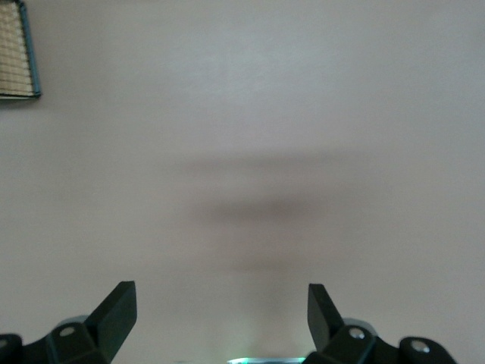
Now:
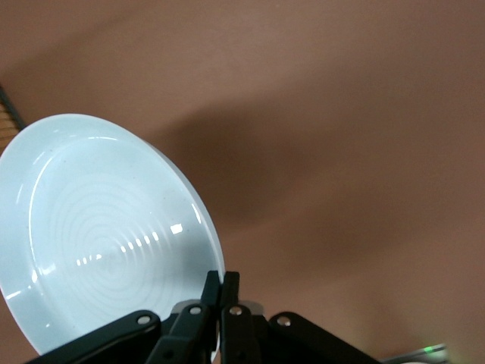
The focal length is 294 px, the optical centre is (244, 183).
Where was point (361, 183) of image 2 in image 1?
[289, 195]
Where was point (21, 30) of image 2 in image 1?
out of view
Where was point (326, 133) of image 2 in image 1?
[274, 145]
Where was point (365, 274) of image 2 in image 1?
[270, 273]
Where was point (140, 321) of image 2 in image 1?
on the gripper
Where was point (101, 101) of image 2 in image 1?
[109, 55]
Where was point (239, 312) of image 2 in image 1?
on the gripper
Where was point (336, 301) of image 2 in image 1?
[241, 289]
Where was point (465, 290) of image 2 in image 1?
[343, 311]
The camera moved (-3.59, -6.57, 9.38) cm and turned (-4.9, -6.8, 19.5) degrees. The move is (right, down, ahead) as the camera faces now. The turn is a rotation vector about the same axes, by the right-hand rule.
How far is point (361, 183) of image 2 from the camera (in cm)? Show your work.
Same point in image 1: (289, 195)
Lens distortion: small
Without the rotation = (289, 195) rotated by (4.9, 6.8, -19.5) degrees = (322, 148)
Parallax in x = 322 - 361 = -39 px
Pixels from centre = 322 - 244 = 78 px
Depth = (focal length · move right - pixels from centre · move ahead) / parallax = (294 · (-3.59) - 78 · 9.38) / (-39) = (-1055.46 - 731.64) / (-39) = -1787.1 / (-39) = 45.8 cm
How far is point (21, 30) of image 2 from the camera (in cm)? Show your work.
Same point in image 1: out of view, so can't triangulate
Depth ≈ 40.0 cm
